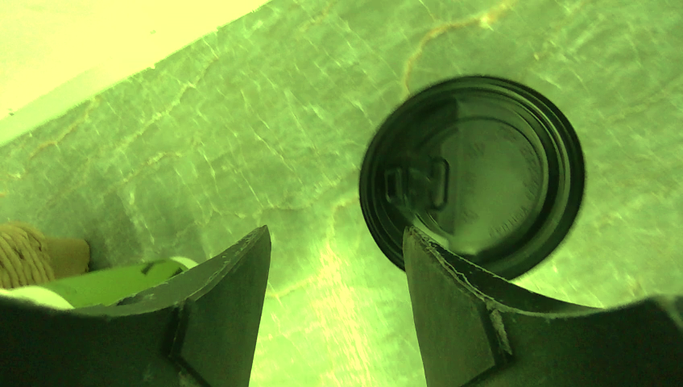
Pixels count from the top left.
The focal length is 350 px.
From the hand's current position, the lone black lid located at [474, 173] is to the right.
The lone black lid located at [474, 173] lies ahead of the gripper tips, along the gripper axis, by 2.6 centimeters.
